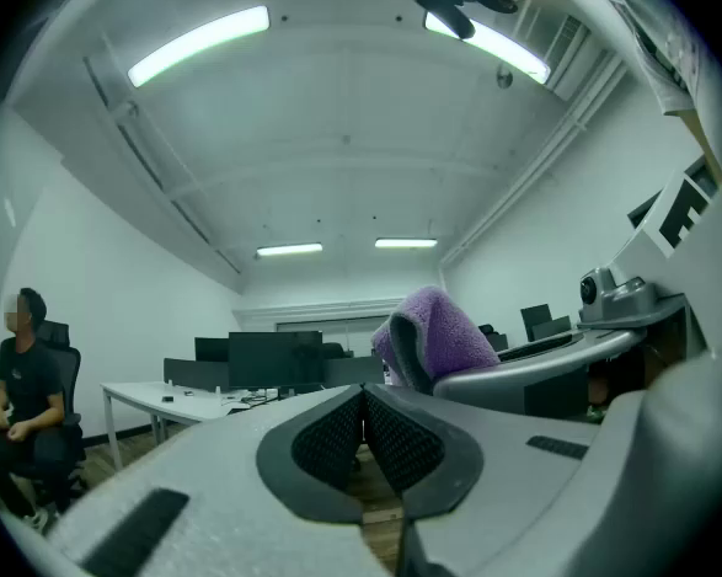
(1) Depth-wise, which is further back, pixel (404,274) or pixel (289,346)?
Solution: pixel (404,274)
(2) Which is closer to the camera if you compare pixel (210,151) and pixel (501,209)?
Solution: pixel (210,151)
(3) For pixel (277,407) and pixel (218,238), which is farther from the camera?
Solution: pixel (218,238)
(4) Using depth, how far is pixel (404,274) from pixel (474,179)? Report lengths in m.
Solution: 2.51
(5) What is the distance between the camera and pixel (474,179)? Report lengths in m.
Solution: 2.58
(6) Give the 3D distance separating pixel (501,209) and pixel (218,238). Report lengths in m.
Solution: 5.52
